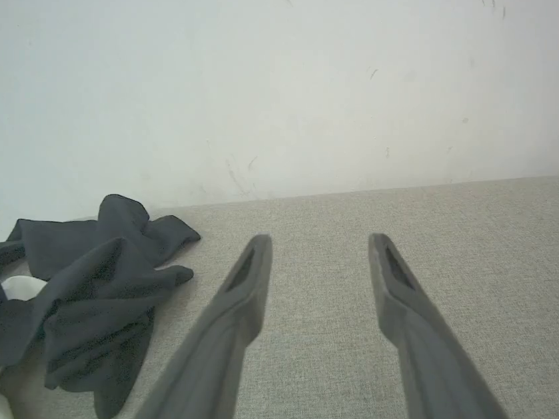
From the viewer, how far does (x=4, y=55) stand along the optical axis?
484mm

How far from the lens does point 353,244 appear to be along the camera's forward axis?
32.7 cm

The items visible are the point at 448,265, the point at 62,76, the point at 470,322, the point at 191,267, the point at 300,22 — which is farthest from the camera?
the point at 62,76

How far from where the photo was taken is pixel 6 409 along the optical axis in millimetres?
232

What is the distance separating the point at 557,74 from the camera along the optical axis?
1.401 feet

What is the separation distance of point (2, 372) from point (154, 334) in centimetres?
11.1

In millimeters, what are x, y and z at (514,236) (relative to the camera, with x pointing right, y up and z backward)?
(234, -28, -299)

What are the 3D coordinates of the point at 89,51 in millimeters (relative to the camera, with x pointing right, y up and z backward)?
(-258, 216, -474)

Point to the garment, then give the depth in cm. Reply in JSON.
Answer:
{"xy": [60, 290], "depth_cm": 23.2}

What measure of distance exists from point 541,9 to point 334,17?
0.287 m

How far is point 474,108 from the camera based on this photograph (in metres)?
0.471

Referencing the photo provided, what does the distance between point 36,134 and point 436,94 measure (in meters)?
0.620

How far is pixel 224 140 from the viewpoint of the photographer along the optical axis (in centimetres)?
53.9

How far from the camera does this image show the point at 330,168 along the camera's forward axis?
55.6 centimetres

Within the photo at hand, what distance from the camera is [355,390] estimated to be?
208 mm

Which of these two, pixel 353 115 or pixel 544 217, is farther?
pixel 353 115

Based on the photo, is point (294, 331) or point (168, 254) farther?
point (168, 254)

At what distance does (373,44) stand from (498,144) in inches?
10.87
